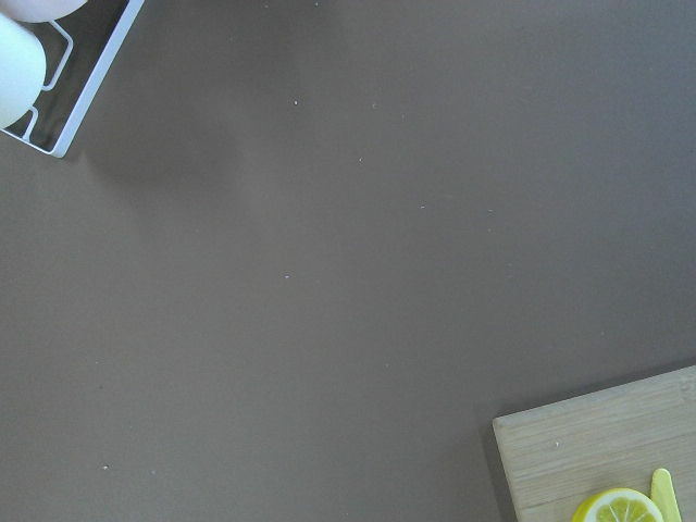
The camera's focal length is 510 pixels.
Say the depth of the spot at [32, 235]. (Unit: m) Roughly is fine. Answer: Around 0.39 m.
I want to know how far the spot at [306, 177] is from the spot at [32, 235]. (Unit: m) Roughly is fine. Answer: Around 0.22 m.
I'd like the distance from the camera to the spot at [333, 27]. (Unit: m) Roughly is fine. Answer: Around 0.38 m.
How far is the spot at [426, 438] from where the picture was taken in m? Roughly is fine. Answer: Around 0.38 m.
Calculate the distance from the spot at [668, 393] to the spot at [333, 27]. (Unit: m) Roughly is fine. Answer: Around 0.36 m.
Would you say the spot at [668, 393] sits under 0.2 m away from the camera? Answer: No.
Would you say the spot at [332, 53] lies more than 0.6 m from where the camera is? Answer: No.
